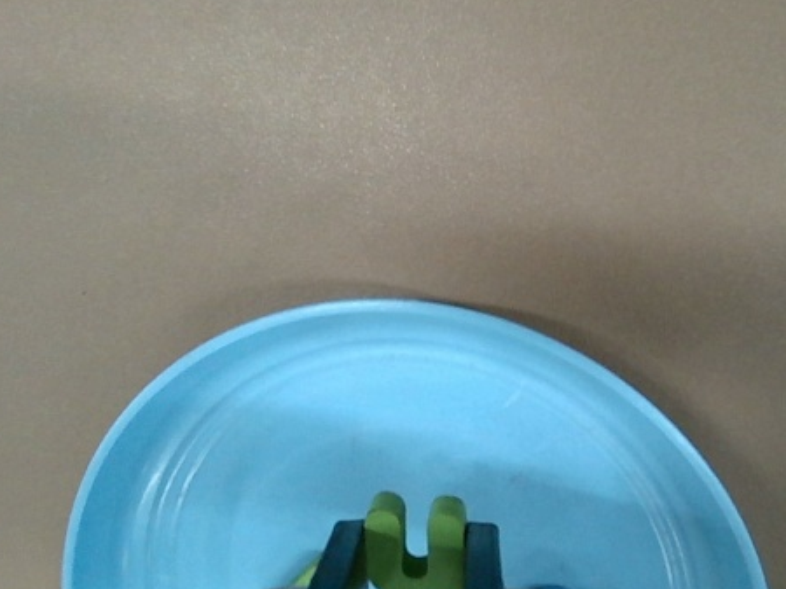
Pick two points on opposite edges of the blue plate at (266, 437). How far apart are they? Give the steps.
Actual span ≈ 16.9 cm
Edge pixels: (91, 464), (734, 508)
Span in pixels = sqrt((734 - 91)^2 + (508 - 464)^2) = 645 px
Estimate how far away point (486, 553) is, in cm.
14.5
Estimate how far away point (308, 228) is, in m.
0.191
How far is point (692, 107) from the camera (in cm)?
17.1
